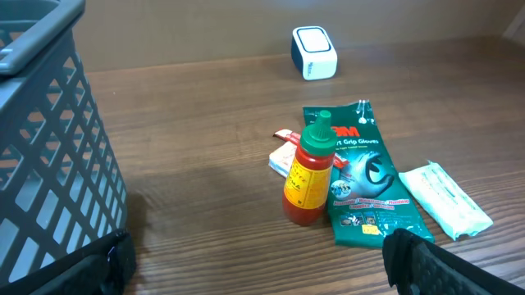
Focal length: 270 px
### Does nudging the packet near <460, 216> on its right side, as the camera sees it, move it closer or farther, relative to the green lid?
(A) closer (B) farther
A

### If objects were handed over in order from the top of the image to the bottom, which of the sauce bottle near <307, 184> or the green lid would be handed over first?
(A) the sauce bottle (B) the green lid
B

### When the packet near <460, 216> and the green lid are slid together sideways, which edge of the packet near <460, 216> makes contact, left or right?
(A) right (B) left
B

### Sliding a ruler held flat across the picture from its bottom edge upward, which of the sauce bottle near <307, 184> or the green lid does the ruler reach first?
(A) the green lid (B) the sauce bottle
B

